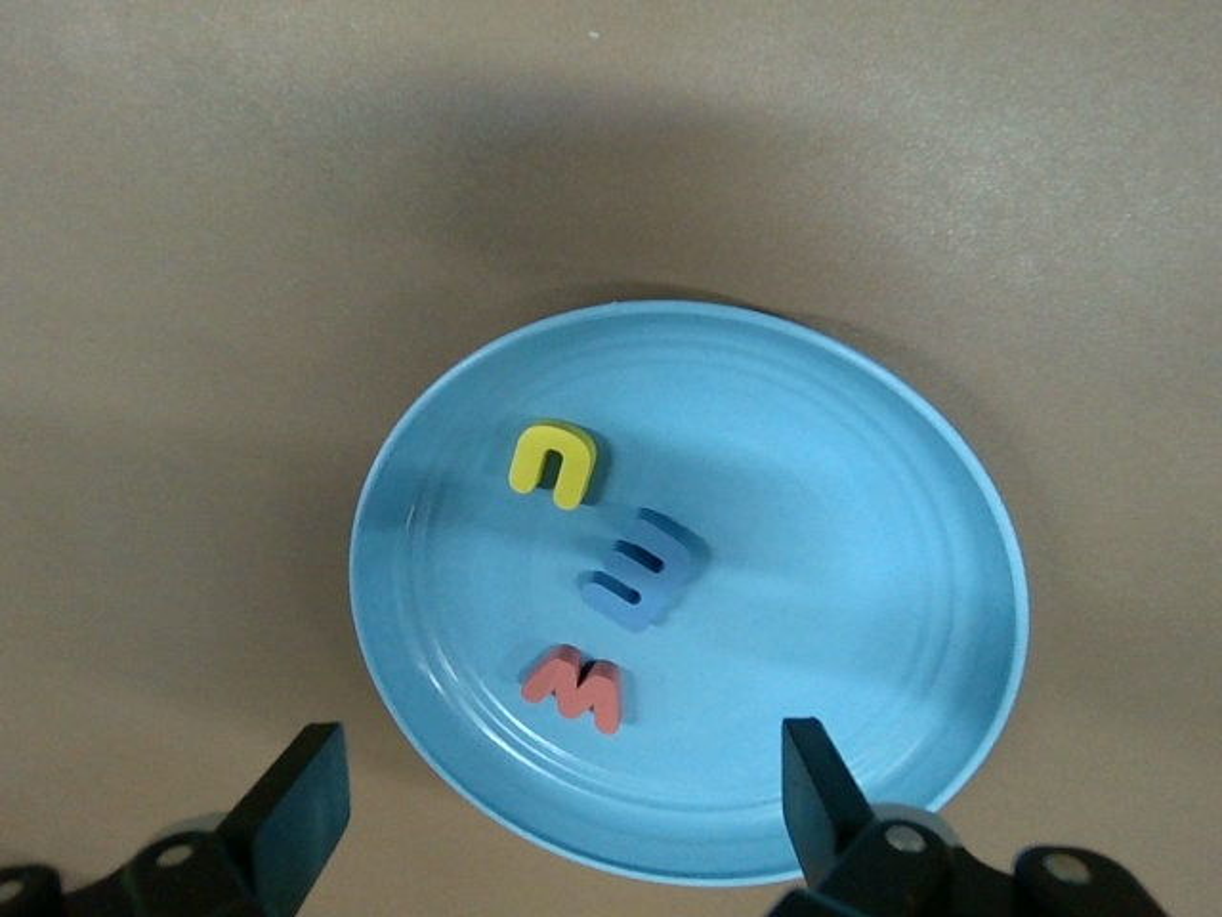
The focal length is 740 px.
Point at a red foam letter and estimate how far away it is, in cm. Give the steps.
Location: (575, 684)
Edges: (534, 668), (622, 703)
Size in the image = sqrt((622 - 534)^2 + (703 - 668)^2) = 95 px
Real size: about 3.2 cm
Depth = focal length * real size / size in the image = 740 * 3.2 / 95 = 24.9 cm
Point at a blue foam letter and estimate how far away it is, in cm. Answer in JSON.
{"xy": [648, 570], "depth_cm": 22.5}
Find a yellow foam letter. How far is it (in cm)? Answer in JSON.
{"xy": [556, 440], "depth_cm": 21.7}
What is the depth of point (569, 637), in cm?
24.8
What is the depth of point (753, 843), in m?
0.248
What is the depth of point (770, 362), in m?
0.199
